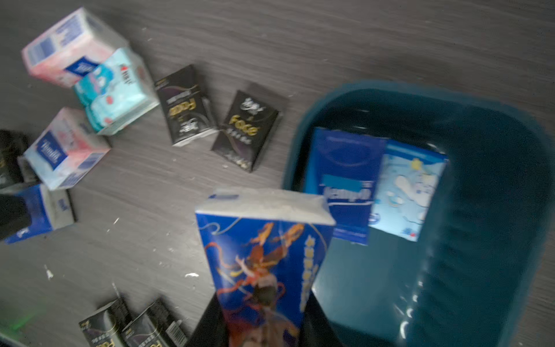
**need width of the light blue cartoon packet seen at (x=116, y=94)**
~2.9 inches.

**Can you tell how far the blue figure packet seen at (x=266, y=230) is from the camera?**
~2.5 inches.

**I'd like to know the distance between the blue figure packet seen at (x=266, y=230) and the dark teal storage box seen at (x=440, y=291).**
~7.9 inches.

